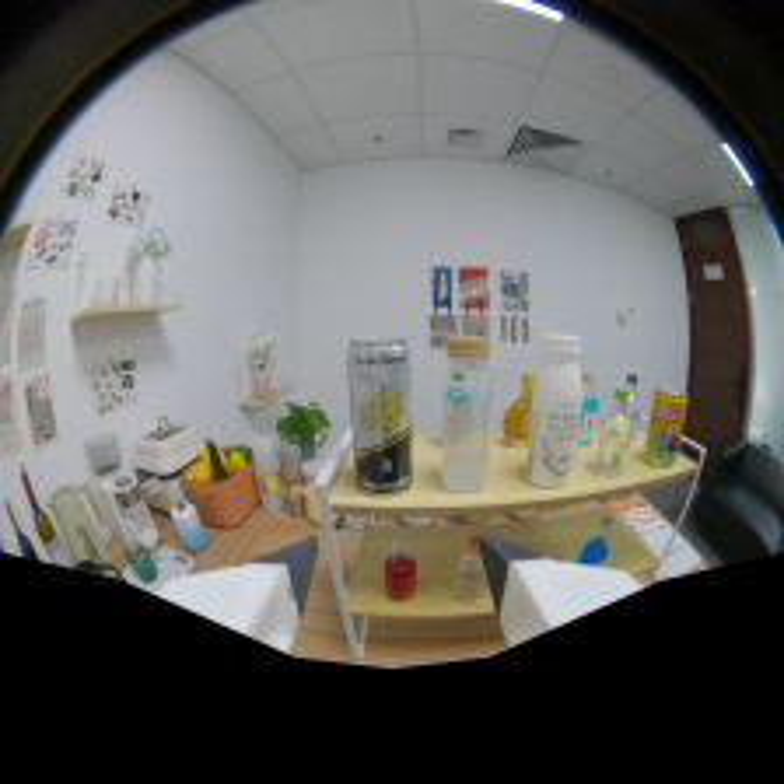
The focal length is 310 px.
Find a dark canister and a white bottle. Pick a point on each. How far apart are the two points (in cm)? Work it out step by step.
Dark canister: pixel (379, 418), depth ≈ 25.8 cm
White bottle: pixel (558, 411), depth ≈ 24.9 cm
Offset across the image ≈ 16.1 cm
Depth offset = 25.8 − 24.9 = 0.9 cm
Total distance = √(offset across the image² + depth offset²) = √(16.1² + 0.9²) = 16.1 cm
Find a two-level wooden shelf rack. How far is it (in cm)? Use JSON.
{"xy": [526, 505], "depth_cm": 25.1}
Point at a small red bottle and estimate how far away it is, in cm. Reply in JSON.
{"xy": [400, 575], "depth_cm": 30.8}
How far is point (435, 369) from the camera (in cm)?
206.3
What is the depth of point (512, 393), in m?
2.044
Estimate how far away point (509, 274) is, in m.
1.878
